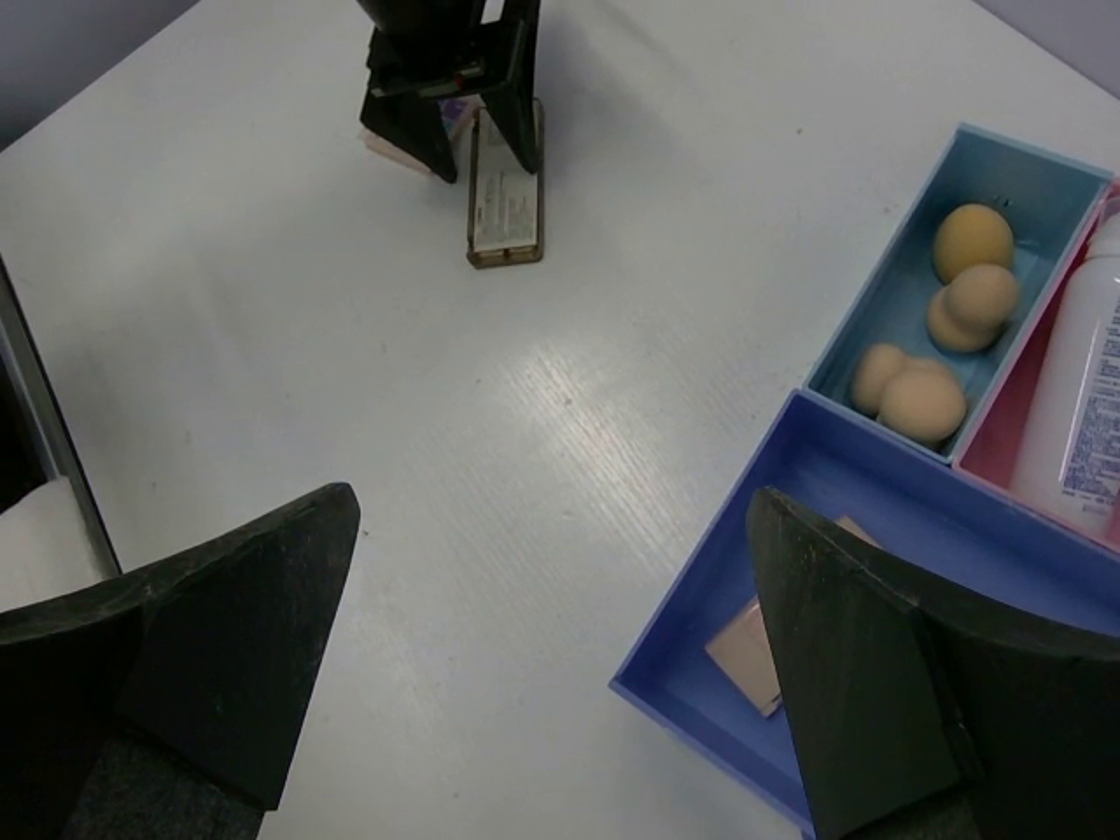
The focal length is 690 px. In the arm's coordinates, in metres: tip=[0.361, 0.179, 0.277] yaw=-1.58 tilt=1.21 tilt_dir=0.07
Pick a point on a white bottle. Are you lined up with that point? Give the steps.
White bottle: pixel (1068, 468)
Spot straight below the gripper: (660, 595)
Error right in the picture ≈ 0.194 m
Error up in the picture ≈ 0.050 m
Picture right, in the arm's axes = (cos(yaw), sin(yaw)) = (cos(-1.58), sin(-1.58)) = (-0.009, -1.000)
Picture up, in the arm's axes = (-sin(yaw), cos(yaw)) = (1.000, -0.009)
Move = error right × picture right + error up × picture up = 0.194 × (-0.009, -1.000) + 0.050 × (1.000, -0.009) = (0.048, -0.194) m
New position = tip + move = (0.361, 0.179) + (0.048, -0.194) = (0.409, -0.015) m
Length of the move = √(0.048² + (-0.194)²) = 0.200 m
Lined up (within 0.02 m)? 0.200 ≥ 0.02, so no
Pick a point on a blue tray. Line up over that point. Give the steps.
Blue tray: pixel (928, 515)
Spot straight below the gripper: (660, 595)
Error right in the picture ≈ 0.145 m
Error up in the picture ≈ 0.039 m
Picture right, in the arm's axes = (cos(yaw), sin(yaw)) = (cos(-1.58), sin(-1.58)) = (-0.009, -1.000)
Picture up, in the arm's axes = (-sin(yaw), cos(yaw)) = (1.000, -0.009)
Move = error right × picture right + error up × picture up = 0.145 × (-0.009, -1.000) + 0.039 × (1.000, -0.009) = (0.038, -0.145) m
New position = tip + move = (0.361, 0.179) + (0.038, -0.145) = (0.399, 0.034) m
Length of the move = √(0.038² + (-0.145)²) = 0.150 m
Lined up already (within 0.02 m)? 0.150 ≥ 0.02, so no
